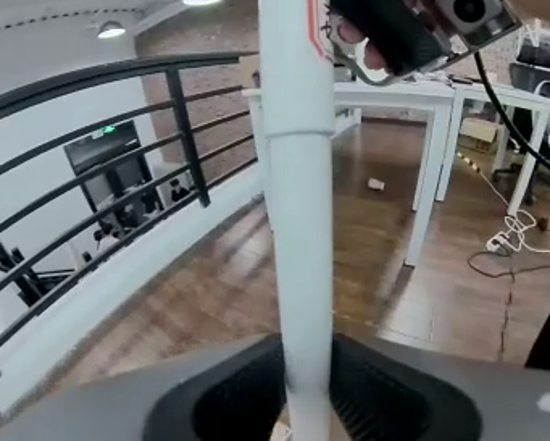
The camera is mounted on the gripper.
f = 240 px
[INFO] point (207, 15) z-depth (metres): 3.72
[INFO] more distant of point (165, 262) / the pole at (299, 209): point (165, 262)
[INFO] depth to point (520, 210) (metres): 1.14
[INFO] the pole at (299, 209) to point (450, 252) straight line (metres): 1.26
